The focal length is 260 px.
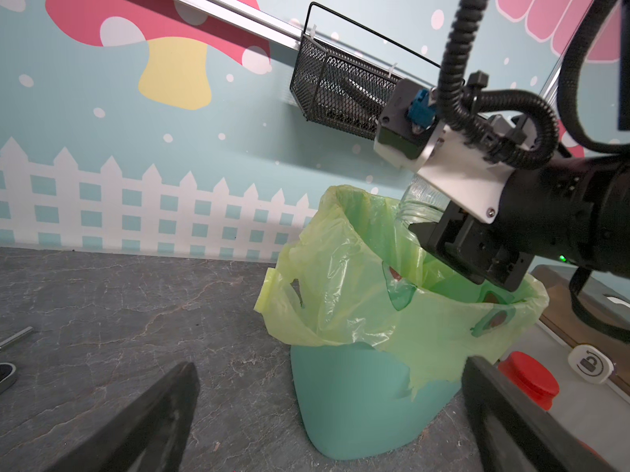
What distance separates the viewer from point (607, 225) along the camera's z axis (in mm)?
119

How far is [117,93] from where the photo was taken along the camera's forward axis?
16.73 inches

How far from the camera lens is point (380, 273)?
203 millimetres

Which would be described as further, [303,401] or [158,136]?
[158,136]

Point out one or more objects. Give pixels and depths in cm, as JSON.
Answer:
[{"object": "bin", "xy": [354, 401], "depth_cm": 26.6}]

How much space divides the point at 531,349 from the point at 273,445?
514 mm

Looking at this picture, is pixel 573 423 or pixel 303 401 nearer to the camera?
pixel 303 401

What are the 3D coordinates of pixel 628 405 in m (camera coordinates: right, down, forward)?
(0.479, 0.243, 0.385)

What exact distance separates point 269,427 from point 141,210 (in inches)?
16.77

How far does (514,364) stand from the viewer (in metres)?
0.375

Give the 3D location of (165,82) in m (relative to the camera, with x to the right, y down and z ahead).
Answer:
(-0.243, -0.235, 0.436)

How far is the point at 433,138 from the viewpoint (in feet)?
0.493

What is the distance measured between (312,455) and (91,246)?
517 millimetres

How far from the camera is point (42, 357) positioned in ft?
1.086

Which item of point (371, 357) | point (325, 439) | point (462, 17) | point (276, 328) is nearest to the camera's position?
point (462, 17)

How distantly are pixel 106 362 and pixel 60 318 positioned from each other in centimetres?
9.8

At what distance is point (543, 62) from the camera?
63.1 centimetres

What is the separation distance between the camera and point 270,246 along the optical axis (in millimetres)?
649
